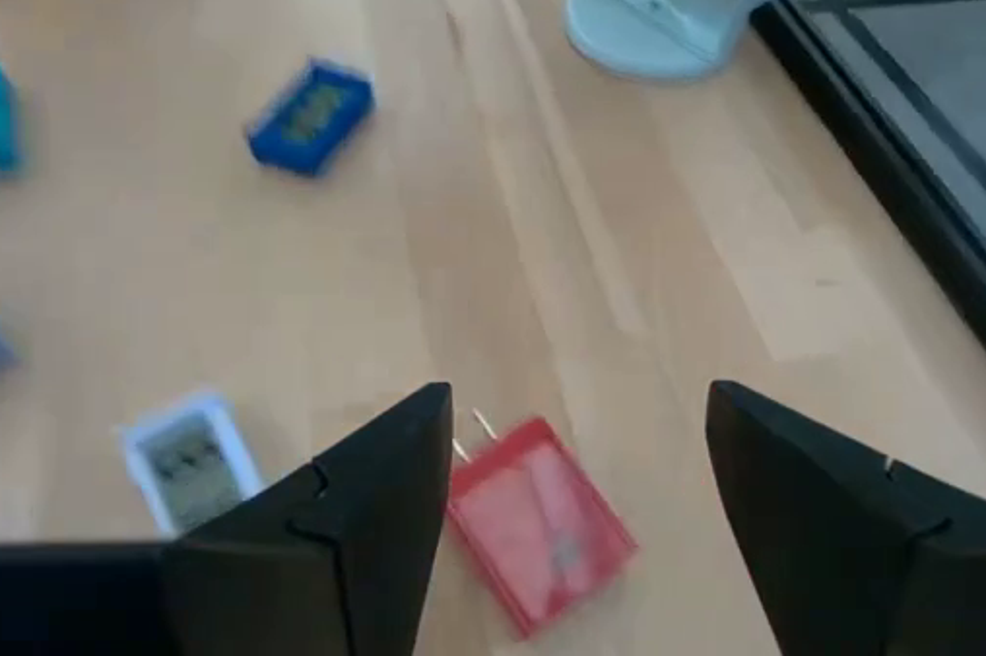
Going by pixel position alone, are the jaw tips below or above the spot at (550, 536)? The jaw tips appear above the spot at (550, 536) in the photo.
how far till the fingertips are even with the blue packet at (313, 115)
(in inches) Around 8.7 inches forward.
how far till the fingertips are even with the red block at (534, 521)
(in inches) Around 2.7 inches forward.
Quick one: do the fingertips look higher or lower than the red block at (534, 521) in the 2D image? In the 2D image, the fingertips appear higher than the red block at (534, 521).
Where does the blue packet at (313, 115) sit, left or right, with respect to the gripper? Left, judging by the image.
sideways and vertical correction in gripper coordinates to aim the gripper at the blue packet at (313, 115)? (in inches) Move 4.5 inches left and 1.3 inches up.
